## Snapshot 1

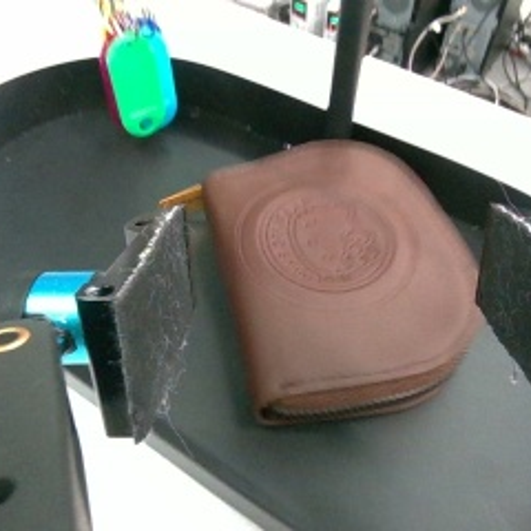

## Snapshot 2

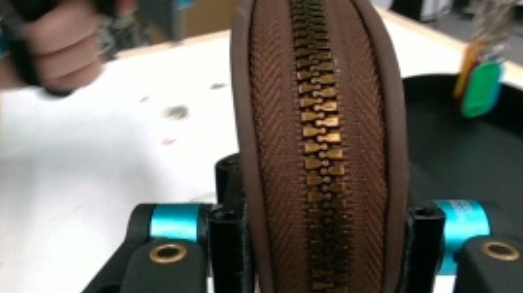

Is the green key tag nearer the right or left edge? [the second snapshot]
Right.
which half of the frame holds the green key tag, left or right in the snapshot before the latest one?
Left.
